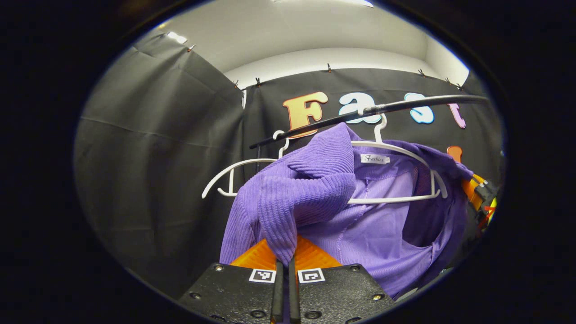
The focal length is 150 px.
| the dark rail located at [382, 109] distance from lens (cm) | 20.3 |
